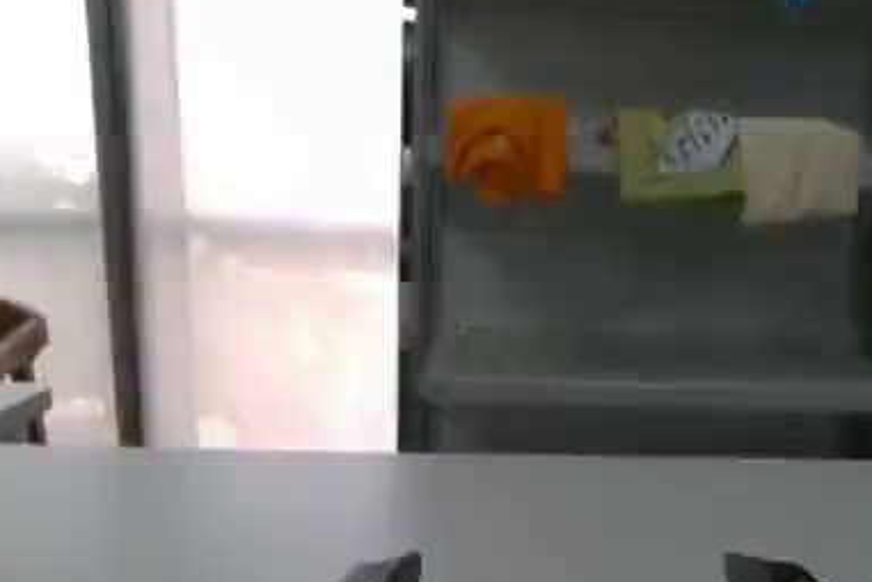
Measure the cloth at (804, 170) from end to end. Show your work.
Actual size: about 18.9 cm
Edges: (742, 170), (859, 170)
Apparent size = 859 - 742 = 117 px
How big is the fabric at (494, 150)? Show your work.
Actual size: about 17.7 cm
Edges: (447, 150), (566, 150)
Apparent size = 566 - 447 = 119 px
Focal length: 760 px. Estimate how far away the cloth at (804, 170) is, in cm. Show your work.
Distance = focal length * actual size / apparent size = 760 * 18.9 / 117 = 122.8 cm
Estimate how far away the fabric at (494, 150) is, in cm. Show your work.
Distance = focal length * actual size / apparent size = 760 * 17.7 / 119 = 113.0 cm
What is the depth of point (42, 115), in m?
1.662
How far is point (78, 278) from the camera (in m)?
1.741
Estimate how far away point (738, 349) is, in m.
1.499
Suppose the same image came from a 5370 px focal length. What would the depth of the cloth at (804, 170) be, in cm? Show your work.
Distance = focal length * actual size / apparent size = 5370 * 18.9 / 117 = 867.5 cm
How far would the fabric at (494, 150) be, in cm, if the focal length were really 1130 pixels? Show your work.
Distance = focal length * actual size / apparent size = 1130 * 17.7 / 119 = 168.1 cm
